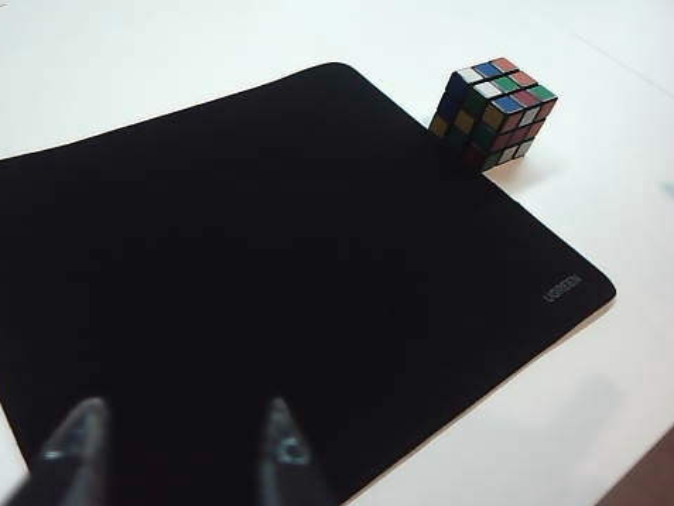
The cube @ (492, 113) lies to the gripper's right.
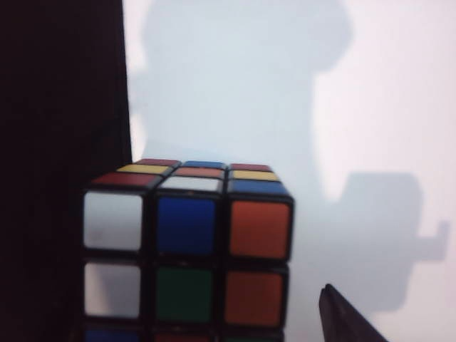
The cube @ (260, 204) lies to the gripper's right.
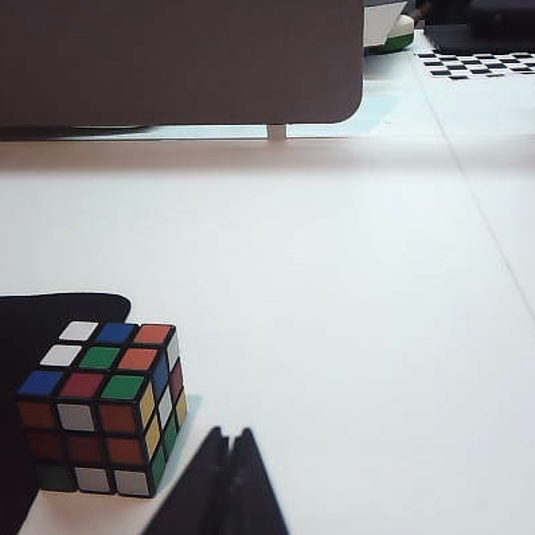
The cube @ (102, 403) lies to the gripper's left.
